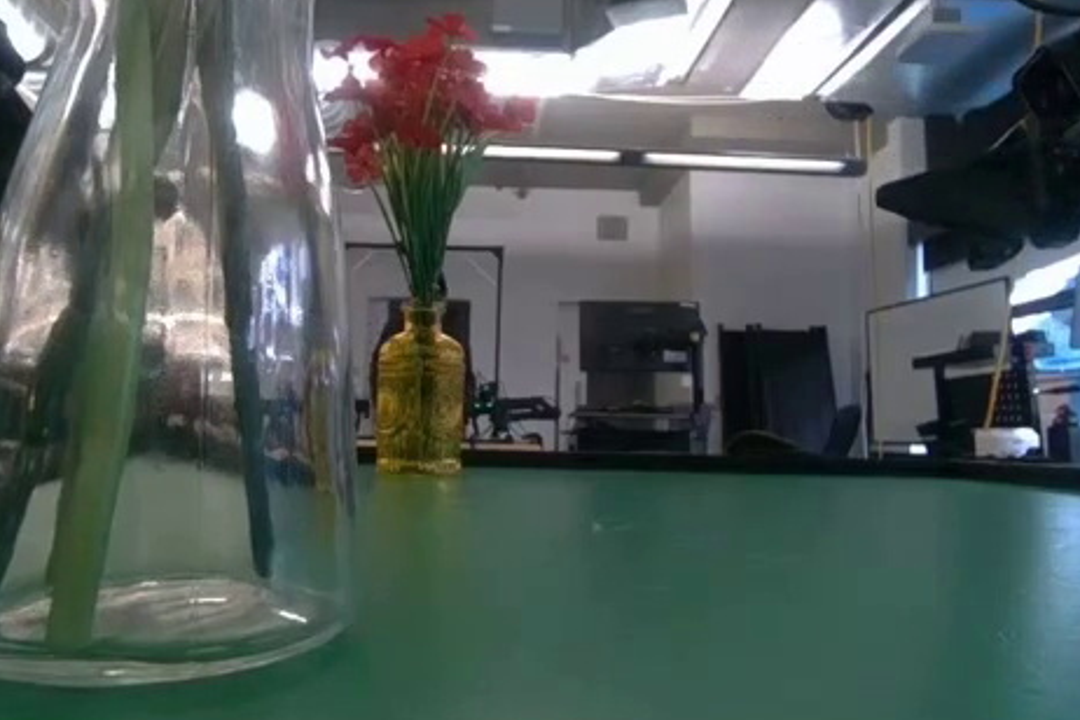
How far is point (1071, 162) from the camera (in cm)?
38.8
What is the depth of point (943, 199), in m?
0.425
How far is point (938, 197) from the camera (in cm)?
42.6
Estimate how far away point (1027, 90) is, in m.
0.450
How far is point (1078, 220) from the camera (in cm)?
41.4
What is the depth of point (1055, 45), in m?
0.411
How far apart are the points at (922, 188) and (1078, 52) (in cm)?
10.1
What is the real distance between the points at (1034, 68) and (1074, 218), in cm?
9.1
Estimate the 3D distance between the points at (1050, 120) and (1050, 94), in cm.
1.6
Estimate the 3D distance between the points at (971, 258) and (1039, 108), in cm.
10.1
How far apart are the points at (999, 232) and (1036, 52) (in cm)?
10.1
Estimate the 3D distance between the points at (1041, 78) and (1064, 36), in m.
0.027
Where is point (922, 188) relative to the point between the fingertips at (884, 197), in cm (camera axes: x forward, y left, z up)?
-1.3, -1.4, 0.3
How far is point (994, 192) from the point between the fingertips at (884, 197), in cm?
5.3
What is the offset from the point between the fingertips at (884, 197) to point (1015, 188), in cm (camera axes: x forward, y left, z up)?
-2.9, -5.6, -0.1
